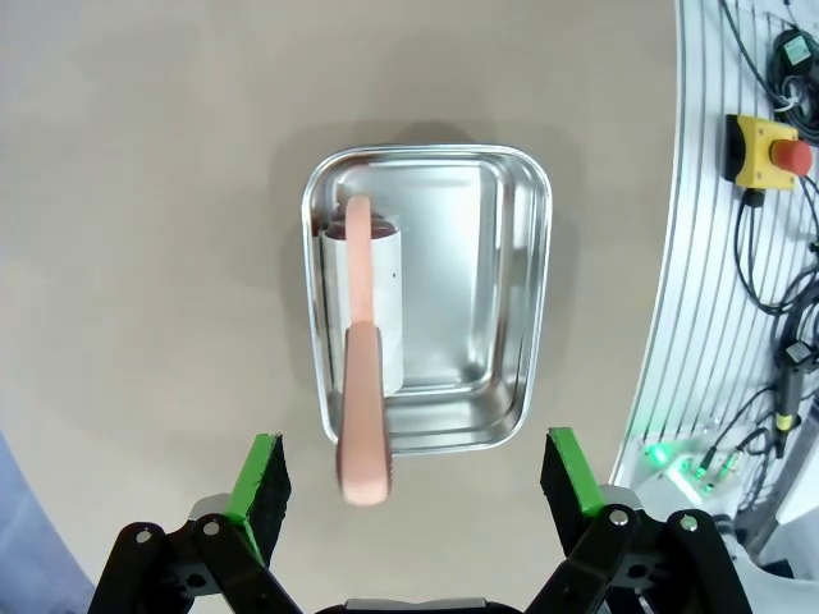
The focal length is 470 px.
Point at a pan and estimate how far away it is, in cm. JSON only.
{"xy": [525, 294], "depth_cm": 26.9}
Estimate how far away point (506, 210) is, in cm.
28.0
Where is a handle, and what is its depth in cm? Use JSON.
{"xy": [361, 409], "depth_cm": 16.7}
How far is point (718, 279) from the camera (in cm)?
48.8
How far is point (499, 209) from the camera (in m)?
0.283
